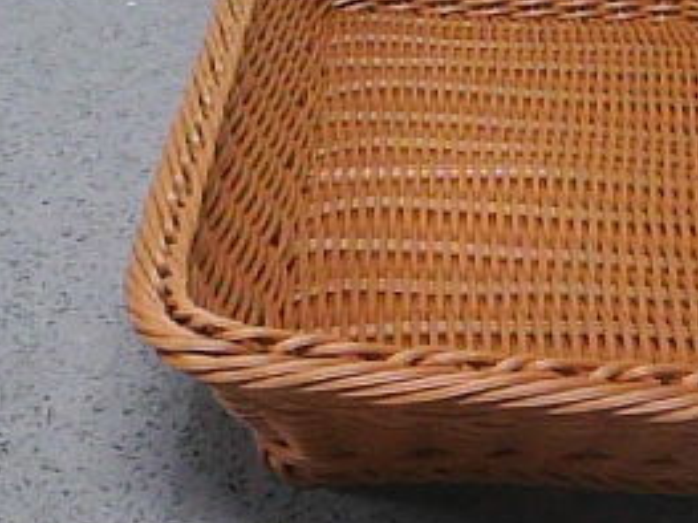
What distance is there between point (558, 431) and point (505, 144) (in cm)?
19.9

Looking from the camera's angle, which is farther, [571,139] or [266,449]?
[571,139]

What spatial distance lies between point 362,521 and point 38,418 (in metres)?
0.099

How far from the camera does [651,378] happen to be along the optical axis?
0.978ft

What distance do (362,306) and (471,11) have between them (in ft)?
0.713

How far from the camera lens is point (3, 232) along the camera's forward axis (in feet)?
1.479

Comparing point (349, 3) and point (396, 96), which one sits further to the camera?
point (349, 3)

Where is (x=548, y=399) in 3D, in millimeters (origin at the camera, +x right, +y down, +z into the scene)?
(44, 31, 293)

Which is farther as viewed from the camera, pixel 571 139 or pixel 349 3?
pixel 349 3

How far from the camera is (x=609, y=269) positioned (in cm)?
43.0

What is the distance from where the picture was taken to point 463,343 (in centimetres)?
39.9

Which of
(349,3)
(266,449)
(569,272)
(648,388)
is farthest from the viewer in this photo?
(349,3)

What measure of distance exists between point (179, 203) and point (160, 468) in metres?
0.074

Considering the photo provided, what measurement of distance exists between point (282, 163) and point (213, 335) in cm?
14.8

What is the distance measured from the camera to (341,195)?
0.459 m

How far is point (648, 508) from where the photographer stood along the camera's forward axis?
0.356 m

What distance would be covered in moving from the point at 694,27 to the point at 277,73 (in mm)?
210

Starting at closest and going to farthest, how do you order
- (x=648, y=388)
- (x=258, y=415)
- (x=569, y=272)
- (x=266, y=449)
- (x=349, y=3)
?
(x=648, y=388)
(x=258, y=415)
(x=266, y=449)
(x=569, y=272)
(x=349, y=3)

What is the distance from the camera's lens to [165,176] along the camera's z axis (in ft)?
1.184

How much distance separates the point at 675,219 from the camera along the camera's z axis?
1.487ft

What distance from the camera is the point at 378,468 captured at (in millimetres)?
347

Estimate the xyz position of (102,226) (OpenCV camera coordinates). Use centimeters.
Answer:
(-8.6, -1.2, 45.5)

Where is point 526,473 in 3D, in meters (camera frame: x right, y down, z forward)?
(0.047, 0.055, 0.345)
